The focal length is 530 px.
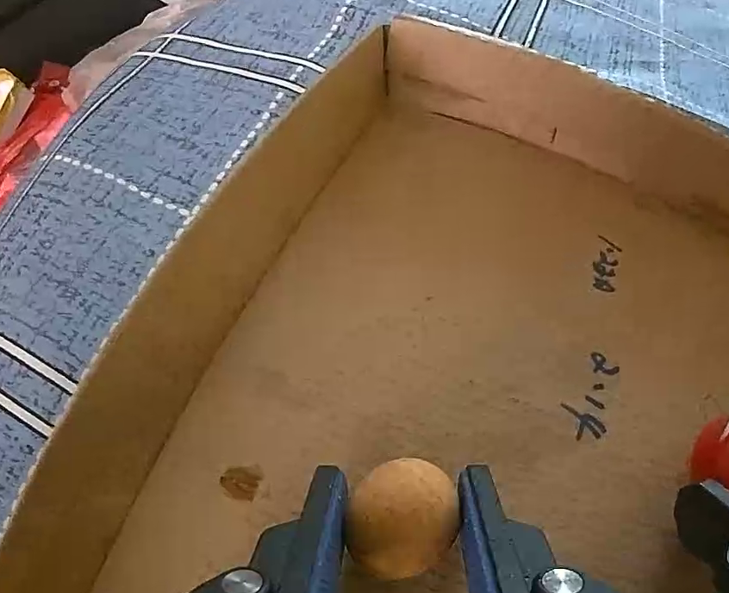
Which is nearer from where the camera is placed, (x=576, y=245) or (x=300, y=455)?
(x=300, y=455)

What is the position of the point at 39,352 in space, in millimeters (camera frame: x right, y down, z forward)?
(-98, 15, 138)

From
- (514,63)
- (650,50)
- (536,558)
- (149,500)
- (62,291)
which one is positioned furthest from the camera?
(650,50)

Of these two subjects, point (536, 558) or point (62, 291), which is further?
point (62, 291)

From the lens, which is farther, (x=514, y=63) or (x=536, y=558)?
(x=514, y=63)

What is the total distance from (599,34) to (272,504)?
10.69 inches

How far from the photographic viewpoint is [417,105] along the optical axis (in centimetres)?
20.0

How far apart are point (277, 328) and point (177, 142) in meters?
0.088

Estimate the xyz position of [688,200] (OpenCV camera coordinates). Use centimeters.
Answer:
(12.2, -3.9, 17.4)

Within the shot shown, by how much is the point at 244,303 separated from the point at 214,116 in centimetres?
8.5

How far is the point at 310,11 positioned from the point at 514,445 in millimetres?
210

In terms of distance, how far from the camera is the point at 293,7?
0.757ft

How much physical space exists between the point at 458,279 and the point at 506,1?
18.4cm

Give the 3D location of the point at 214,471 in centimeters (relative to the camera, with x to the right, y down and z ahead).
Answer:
(-4.0, 4.5, 13.1)

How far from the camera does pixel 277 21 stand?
0.224 meters

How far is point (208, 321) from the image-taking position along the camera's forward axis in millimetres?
142

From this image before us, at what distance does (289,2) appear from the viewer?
234 millimetres

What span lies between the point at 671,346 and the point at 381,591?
0.114 m

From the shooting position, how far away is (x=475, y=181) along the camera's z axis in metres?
0.180

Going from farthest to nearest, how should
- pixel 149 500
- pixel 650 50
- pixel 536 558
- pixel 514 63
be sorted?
pixel 650 50
pixel 514 63
pixel 149 500
pixel 536 558

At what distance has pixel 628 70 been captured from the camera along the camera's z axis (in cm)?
22.6

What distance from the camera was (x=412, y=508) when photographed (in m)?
0.104

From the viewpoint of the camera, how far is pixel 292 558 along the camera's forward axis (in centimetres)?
8.4
